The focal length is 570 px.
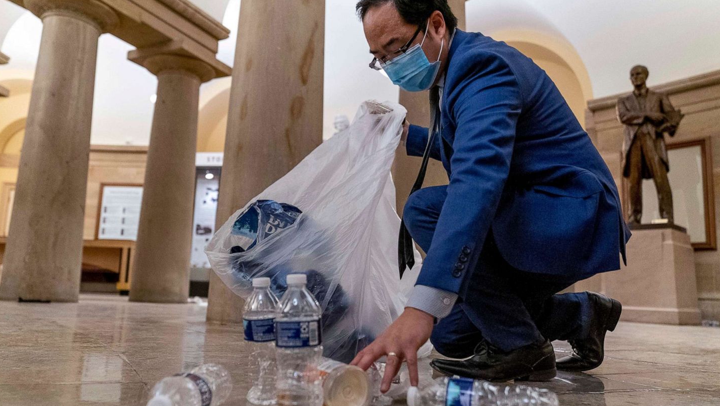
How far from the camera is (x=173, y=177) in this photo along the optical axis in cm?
677

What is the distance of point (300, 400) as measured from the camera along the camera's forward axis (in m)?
1.11

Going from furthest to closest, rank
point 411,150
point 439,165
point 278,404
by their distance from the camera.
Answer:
point 439,165 → point 411,150 → point 278,404

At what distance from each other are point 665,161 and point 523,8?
3.91 m

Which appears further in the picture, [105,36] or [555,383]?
[105,36]

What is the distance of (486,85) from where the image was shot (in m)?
1.41

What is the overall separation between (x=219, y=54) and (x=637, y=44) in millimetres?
9036

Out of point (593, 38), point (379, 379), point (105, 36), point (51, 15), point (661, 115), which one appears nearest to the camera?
point (379, 379)

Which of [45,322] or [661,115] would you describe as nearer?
[45,322]

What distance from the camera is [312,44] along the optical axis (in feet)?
10.7

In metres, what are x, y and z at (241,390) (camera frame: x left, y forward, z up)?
(0.29, 1.39, -0.45)

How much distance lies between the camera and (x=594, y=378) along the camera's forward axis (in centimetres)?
179

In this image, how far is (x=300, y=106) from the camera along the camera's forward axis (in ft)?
10.3

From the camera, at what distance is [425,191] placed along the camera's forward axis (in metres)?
1.77

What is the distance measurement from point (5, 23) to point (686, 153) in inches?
426

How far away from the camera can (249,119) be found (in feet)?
10.2

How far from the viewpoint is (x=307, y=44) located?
10.6ft

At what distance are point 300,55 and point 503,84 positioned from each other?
6.54 ft

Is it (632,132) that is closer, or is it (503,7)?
(632,132)

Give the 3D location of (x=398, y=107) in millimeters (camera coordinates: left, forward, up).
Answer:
(-135, 2020, 337)

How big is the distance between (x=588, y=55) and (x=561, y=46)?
2.15 feet

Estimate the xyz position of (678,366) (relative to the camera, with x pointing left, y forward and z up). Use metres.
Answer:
(-1.25, 2.25, -0.64)

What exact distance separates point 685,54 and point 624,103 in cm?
192
